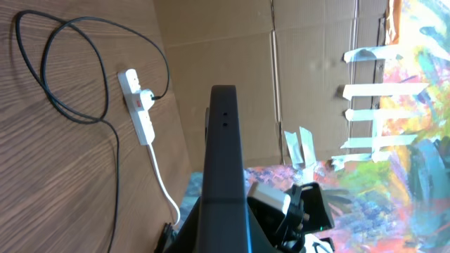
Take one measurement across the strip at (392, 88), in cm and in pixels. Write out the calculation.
True size ≈ 34.3 cm
Opposite edges: (343, 93), (427, 85)
Size in the image = √((427 − 343)² + (93 − 85)²) = 84 px
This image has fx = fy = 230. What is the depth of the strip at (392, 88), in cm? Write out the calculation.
Distance = focal length × true size ÷ size in the image = 230 × 34.3 ÷ 84 = 93.9 cm
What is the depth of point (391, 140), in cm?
104.1
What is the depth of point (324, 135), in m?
1.049
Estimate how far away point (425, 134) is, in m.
1.023
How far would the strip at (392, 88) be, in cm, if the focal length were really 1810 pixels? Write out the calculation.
Distance = focal length × true size ÷ size in the image = 1810 × 34.3 ÷ 84 = 739.1 cm
